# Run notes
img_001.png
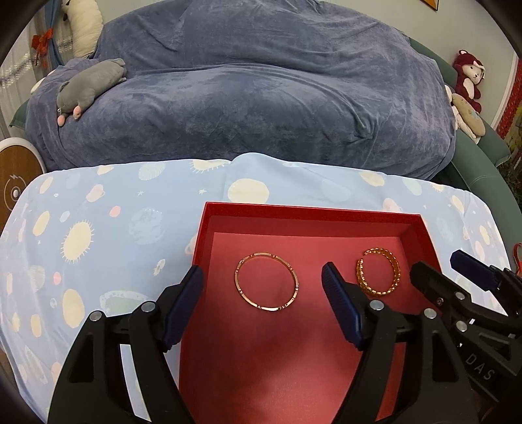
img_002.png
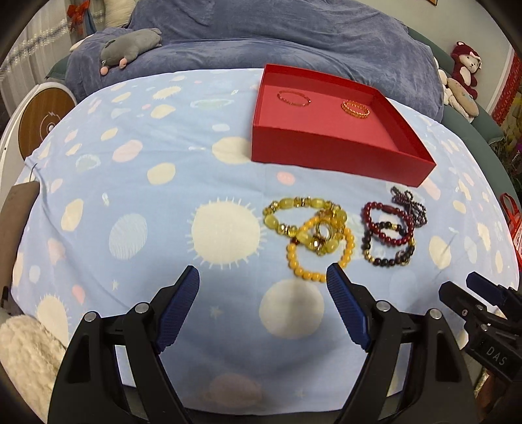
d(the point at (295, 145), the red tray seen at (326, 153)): 0.035 metres.
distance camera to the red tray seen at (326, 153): 0.199 metres.
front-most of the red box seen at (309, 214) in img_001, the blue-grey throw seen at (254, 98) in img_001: The red box.
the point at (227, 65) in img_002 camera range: 0.690 metres.
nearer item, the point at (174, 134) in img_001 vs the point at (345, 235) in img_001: The point at (345, 235) in img_001.
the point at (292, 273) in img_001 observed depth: 0.187 metres.
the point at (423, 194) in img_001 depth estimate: 0.278 metres.
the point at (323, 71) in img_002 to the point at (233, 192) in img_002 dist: 0.858 metres.
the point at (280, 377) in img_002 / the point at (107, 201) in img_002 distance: 0.238 metres.
